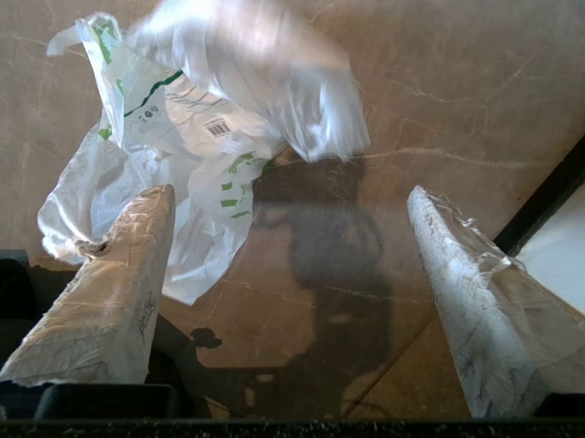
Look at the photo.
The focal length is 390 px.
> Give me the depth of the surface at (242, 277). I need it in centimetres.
about 57.7 centimetres
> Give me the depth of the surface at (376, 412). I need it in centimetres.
about 68.5 centimetres
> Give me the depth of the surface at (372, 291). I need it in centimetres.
about 61.4 centimetres
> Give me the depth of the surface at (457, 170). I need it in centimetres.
about 57.0 centimetres
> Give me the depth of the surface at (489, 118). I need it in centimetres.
about 55.3 centimetres
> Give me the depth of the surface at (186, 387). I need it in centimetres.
about 62.4 centimetres
